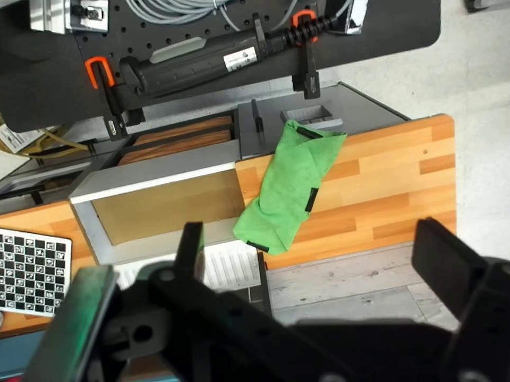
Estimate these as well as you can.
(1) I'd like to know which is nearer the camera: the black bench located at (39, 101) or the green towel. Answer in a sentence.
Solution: Between the black bench and the green towel, the one more in the foreground is the black bench.
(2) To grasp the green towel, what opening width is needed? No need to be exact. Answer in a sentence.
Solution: From the image, the width of the green towel is estimated at 11 cm.
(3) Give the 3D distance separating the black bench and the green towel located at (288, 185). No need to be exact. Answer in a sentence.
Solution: The estimated distance from the green towel to the black bench is 44 cm.
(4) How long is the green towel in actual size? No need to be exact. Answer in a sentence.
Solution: The longest measurement of the green towel is around 26 cm.
